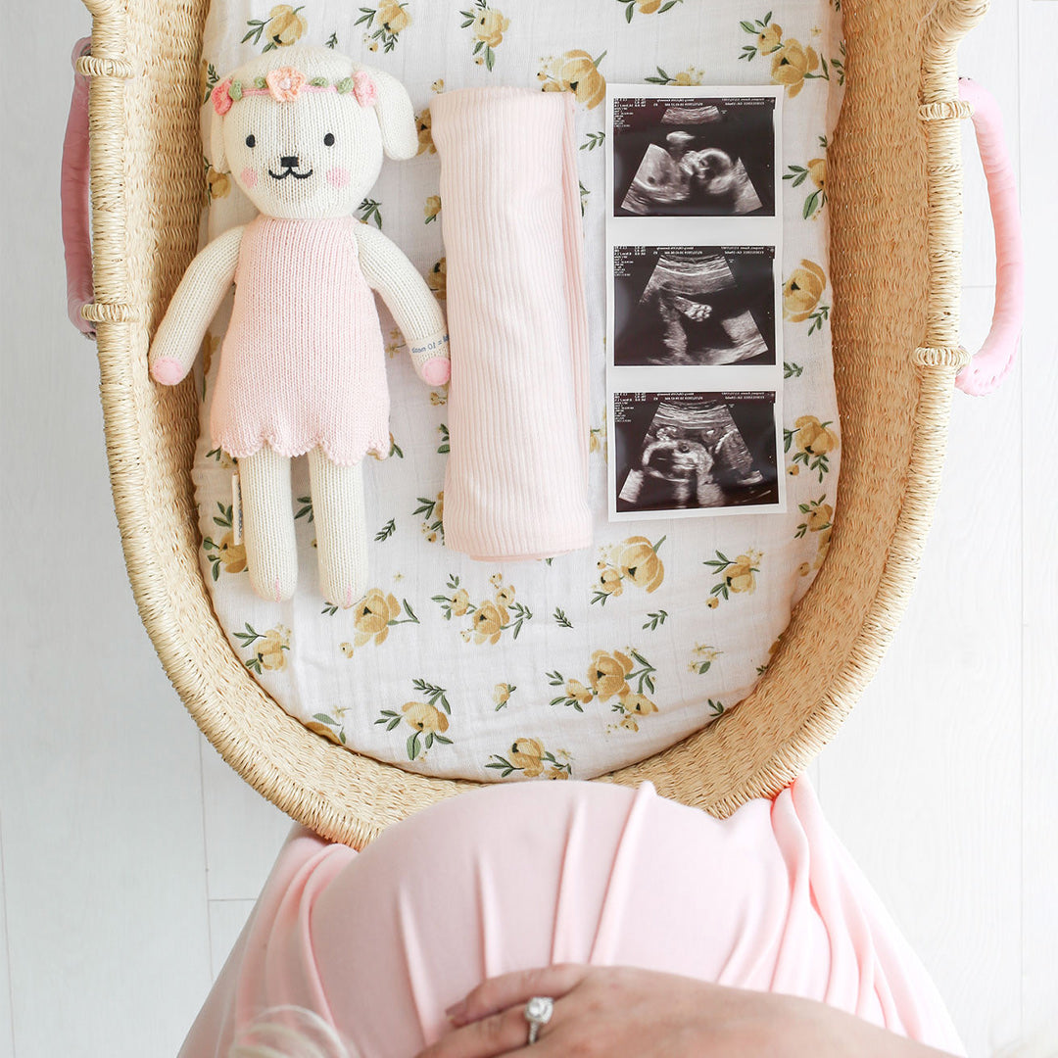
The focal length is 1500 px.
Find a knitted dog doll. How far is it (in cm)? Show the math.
Position in the image: (306, 306)
Endpoints: (285, 598), (306, 48)
Apparent size = sqrt((306 - 285)^2 + (598 - 48)^2) = 550 px
Actual size ≈ 32.7 cm
Depth = focal length * actual size / apparent size = 1500 * 32.7 / 550 = 89.2 cm
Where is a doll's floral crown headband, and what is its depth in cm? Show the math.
Position in the image: (291, 88)
Endpoints: (211, 94), (373, 83)
Apparent size = sqrt((373 - 211)^2 + (94 - 83)^2) = 162 px
Actual size ≈ 9.4 cm
Depth = focal length * actual size / apparent size = 1500 * 9.4 / 162 = 87.0 cm
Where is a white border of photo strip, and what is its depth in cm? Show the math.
Position in the image: (695, 237)
Endpoints: (691, 516), (700, 84)
Apparent size = sqrt((700 - 691)^2 + (516 - 84)^2) = 432 px
Actual size ≈ 27.4 cm
Depth = focal length * actual size / apparent size = 1500 * 27.4 / 432 = 95.1 cm
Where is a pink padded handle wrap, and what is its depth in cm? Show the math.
Position in the image: (1006, 249)
Endpoints: (981, 87), (996, 385)
Apparent size = sqrt((996 - 981)^2 + (385 - 87)^2) = 298 px
Actual size ≈ 17.3 cm
Depth = focal length * actual size / apparent size = 1500 * 17.3 / 298 = 87.1 cm
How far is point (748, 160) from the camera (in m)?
0.946
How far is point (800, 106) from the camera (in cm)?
94.8
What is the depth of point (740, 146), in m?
0.946
